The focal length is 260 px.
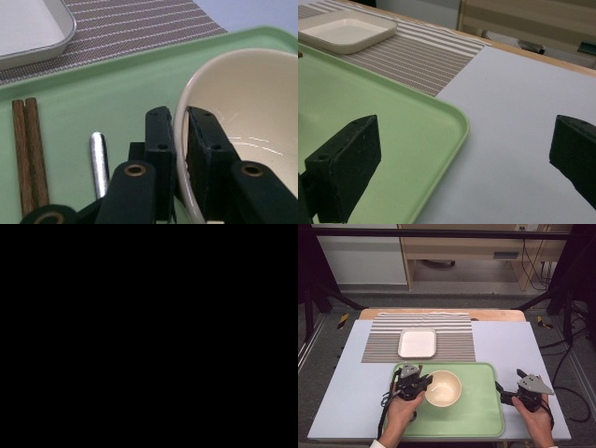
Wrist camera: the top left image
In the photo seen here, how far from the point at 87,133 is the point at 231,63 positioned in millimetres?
101

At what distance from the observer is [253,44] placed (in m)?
0.278

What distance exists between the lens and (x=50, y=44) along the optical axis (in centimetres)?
21.3

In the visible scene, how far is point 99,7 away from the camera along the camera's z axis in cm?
26.0

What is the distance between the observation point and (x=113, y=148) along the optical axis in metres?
0.170

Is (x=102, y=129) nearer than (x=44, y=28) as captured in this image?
Yes

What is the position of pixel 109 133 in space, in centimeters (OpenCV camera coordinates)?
(-2.6, 1.4, 17.6)

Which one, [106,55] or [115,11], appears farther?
[115,11]

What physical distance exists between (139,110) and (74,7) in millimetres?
132

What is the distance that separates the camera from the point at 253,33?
0.277 metres

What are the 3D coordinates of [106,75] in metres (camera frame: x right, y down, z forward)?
(-0.033, -0.028, 0.202)

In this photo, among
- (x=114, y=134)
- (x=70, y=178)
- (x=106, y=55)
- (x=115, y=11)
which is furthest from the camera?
(x=115, y=11)

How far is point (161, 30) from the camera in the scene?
261mm

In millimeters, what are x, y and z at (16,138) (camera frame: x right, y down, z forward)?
(-79, 15, 156)

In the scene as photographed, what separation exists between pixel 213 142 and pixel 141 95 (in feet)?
0.424

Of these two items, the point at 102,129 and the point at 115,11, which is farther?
the point at 115,11

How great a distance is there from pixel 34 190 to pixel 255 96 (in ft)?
0.426

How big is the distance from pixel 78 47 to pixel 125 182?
0.590 feet

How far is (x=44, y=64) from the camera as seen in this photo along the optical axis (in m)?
0.201

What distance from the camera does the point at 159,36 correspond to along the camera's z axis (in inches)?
9.98

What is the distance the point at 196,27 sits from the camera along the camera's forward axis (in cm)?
27.8

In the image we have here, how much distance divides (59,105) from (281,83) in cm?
13.8

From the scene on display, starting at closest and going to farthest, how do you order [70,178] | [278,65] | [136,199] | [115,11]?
[136,199] < [278,65] < [70,178] < [115,11]
